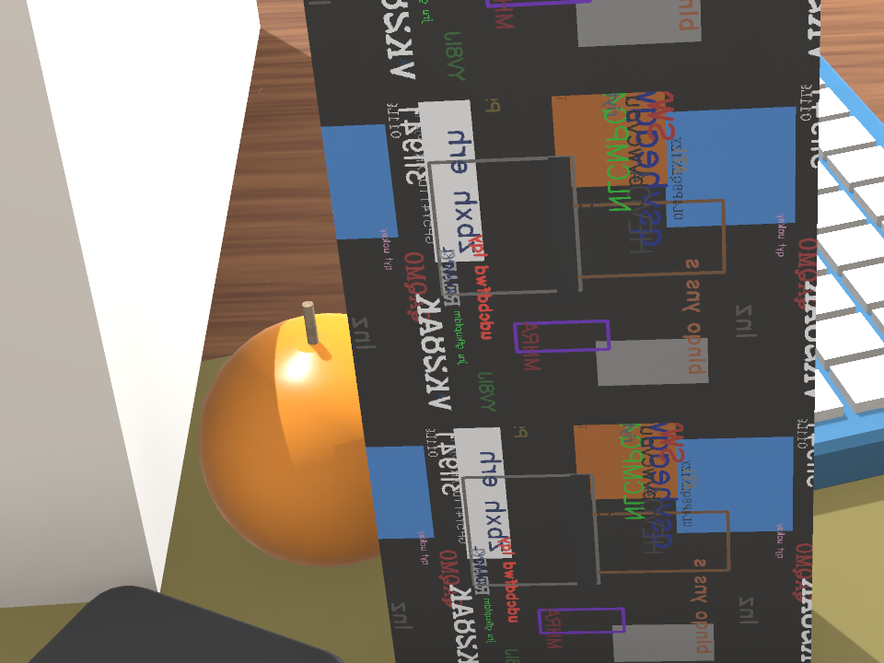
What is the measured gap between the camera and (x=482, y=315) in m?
0.374

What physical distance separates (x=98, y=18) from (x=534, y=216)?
14.1cm

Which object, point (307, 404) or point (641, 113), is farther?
point (307, 404)

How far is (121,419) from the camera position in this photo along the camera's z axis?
0.449 metres

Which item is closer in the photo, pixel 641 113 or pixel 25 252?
pixel 641 113

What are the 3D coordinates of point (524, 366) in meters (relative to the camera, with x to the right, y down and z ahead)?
(0.015, 0.006, 0.380)

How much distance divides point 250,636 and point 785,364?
0.142 meters

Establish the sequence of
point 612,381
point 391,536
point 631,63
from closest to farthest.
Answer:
1. point 631,63
2. point 612,381
3. point 391,536

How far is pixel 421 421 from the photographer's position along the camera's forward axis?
38.9 cm

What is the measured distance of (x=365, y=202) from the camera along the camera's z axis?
0.362 m

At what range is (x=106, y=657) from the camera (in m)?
0.448

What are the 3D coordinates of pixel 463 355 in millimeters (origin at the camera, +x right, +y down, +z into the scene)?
(4, 4, 380)

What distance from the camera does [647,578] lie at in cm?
40.7

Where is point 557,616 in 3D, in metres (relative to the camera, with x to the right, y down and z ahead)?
(0.023, 0.057, 0.414)

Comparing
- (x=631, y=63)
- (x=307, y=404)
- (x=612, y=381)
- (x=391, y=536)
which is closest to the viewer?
(x=631, y=63)

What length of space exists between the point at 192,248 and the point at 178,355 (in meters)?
0.044

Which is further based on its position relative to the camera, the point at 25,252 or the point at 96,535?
the point at 96,535

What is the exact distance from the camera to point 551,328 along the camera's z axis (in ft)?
1.229

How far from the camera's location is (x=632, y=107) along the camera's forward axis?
348 mm

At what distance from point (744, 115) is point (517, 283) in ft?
0.170

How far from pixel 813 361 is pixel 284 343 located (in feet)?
0.441

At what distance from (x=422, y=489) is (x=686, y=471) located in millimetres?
51

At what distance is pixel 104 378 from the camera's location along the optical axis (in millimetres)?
441
